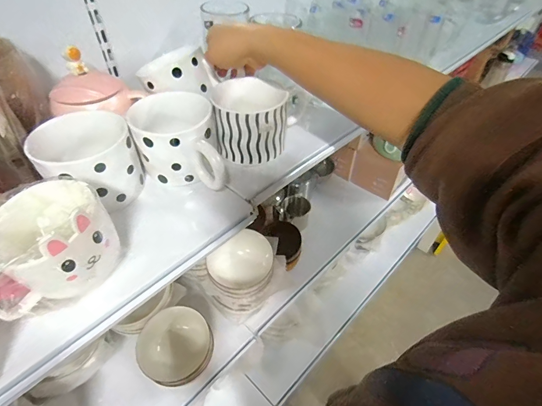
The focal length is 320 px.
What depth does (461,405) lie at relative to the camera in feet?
0.648

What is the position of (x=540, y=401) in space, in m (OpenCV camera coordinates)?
(0.139, 0.103, 0.165)

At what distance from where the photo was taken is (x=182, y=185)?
0.399m

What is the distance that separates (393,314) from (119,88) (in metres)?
1.442

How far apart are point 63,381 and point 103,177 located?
0.391 m

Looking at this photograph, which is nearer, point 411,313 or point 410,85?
point 410,85

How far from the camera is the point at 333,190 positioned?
0.962 m

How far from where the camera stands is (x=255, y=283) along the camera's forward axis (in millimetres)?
644

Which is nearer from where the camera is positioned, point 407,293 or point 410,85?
point 410,85

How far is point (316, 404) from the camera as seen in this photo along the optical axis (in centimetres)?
123.0

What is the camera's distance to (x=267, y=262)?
2.101 feet

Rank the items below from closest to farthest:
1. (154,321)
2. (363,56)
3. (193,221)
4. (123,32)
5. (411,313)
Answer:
(363,56), (193,221), (123,32), (154,321), (411,313)

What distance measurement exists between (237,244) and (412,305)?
1.107 meters

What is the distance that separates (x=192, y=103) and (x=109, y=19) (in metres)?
0.166

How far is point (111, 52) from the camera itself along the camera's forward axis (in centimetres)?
45.8

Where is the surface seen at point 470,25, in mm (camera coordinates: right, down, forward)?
(561, -501, 902)

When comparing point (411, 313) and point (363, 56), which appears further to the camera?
point (411, 313)

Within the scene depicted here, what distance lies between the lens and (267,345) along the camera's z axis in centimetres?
95.7

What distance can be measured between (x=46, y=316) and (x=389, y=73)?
0.376 meters

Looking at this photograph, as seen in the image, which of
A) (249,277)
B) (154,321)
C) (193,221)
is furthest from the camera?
(249,277)

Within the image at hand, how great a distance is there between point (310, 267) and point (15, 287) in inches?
24.87

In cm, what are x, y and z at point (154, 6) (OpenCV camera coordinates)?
(-17.1, -28.9, 47.1)

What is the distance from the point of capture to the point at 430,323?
1.333 metres
